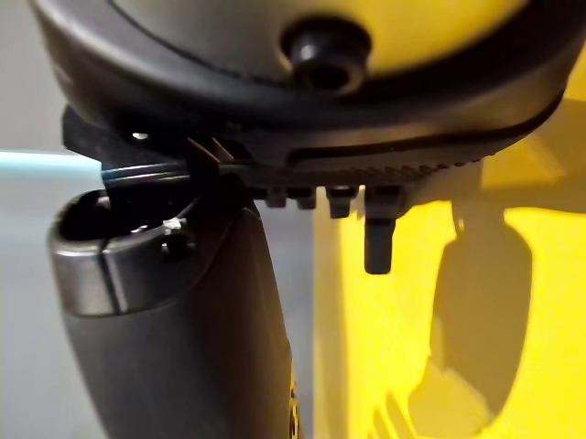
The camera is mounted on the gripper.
Operator: what is distance of the spot at <504, 140> to the camera
I need it in millimetres.
Robot: Looks like 61 mm.
Operator: What's the z-distance of the spot at <480, 250> from the camera? I need it in millimetres.
Robot: It's 98 mm away.
Operator: How far back from the lens is the spot at <472, 257>? I need it in millimetres.
Robot: Depth: 102 mm.
Operator: What's the depth to the spot at <526, 60>? I need it in millimetres.
Robot: Looks like 47 mm.
